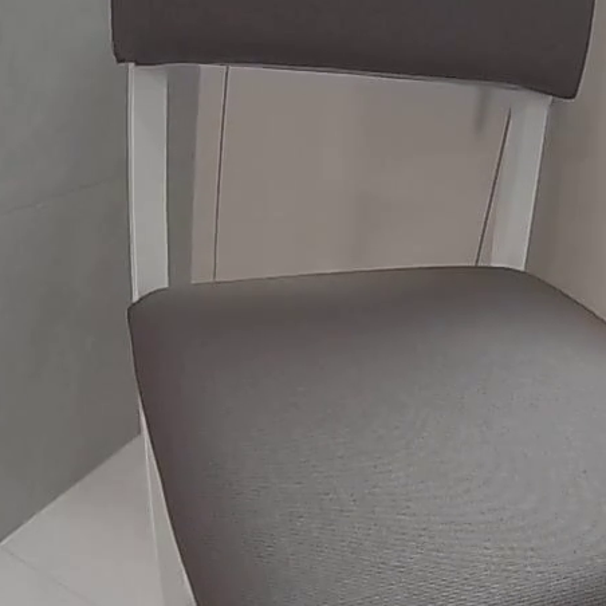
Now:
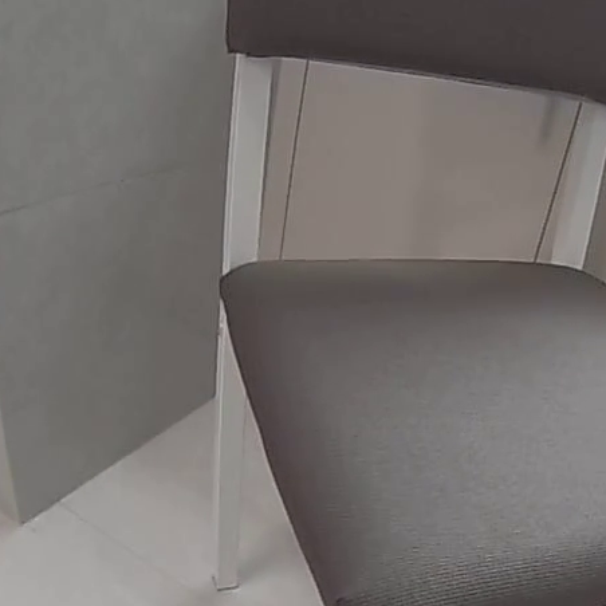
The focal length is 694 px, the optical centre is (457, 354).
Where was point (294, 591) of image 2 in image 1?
out of view
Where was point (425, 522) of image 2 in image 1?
[338, 588]
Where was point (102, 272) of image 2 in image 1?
[22, 303]
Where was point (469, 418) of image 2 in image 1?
[393, 456]
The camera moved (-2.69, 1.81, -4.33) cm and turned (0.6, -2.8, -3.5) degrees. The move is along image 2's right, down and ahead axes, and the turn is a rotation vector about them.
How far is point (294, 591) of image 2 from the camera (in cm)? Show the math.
Match in image 1: out of view, so can't triangulate
Depth ≈ 80.7 cm
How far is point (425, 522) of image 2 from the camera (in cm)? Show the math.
Match in image 1: (338, 588)
Lens distortion: too large to triangulate
Depth ≈ 32.3 cm
